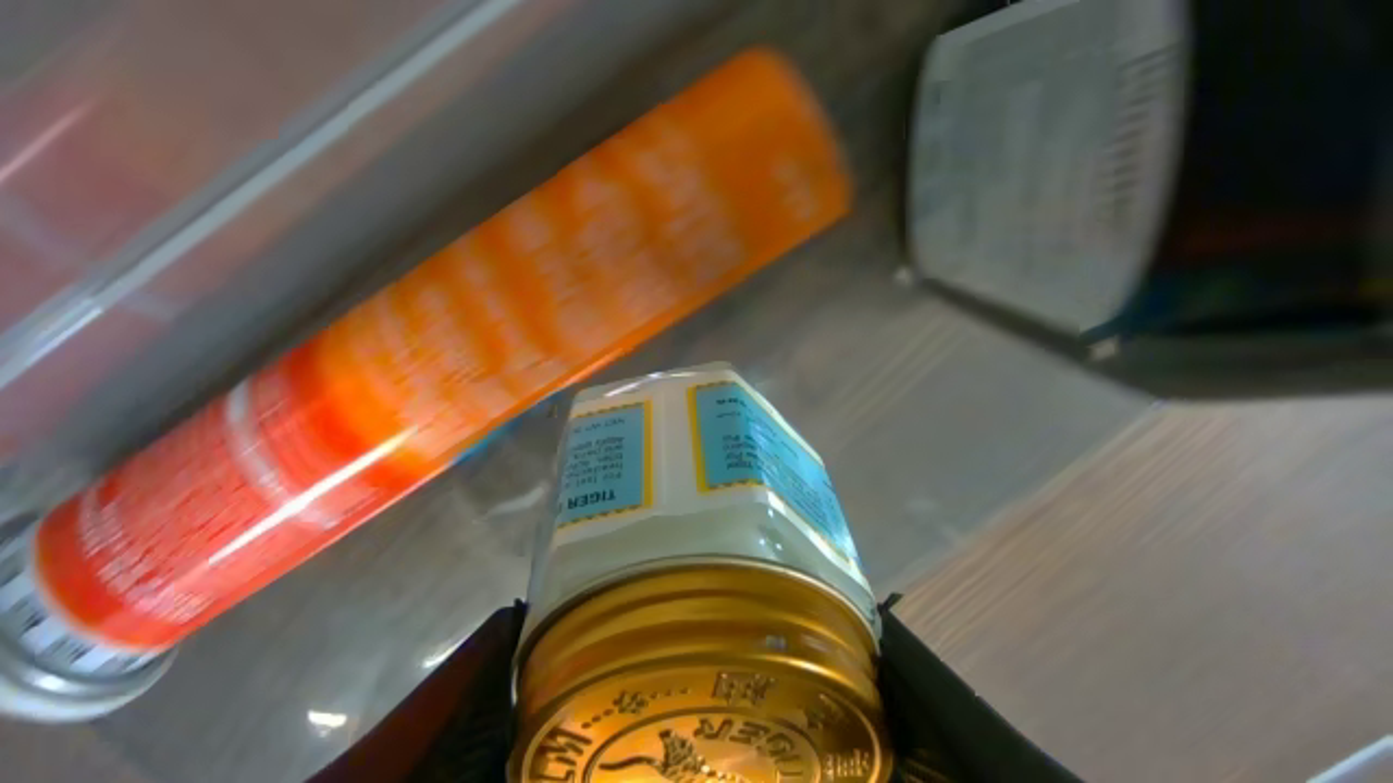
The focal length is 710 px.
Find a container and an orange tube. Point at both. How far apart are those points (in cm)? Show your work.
Container: pixel (242, 162), depth ≈ 11.4 cm
Orange tube: pixel (438, 392), depth ≈ 9.6 cm
Offset across the image ≈ 5.4 cm
Depth offset = 11.4 - 9.6 = 1.8 cm
Straight-line distance = √(offset across the image² + depth offset²) = √(5.4² + 1.8²) = 5.7 cm
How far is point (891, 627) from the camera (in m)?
0.084
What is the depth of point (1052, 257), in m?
0.081
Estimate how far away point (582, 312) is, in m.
0.095
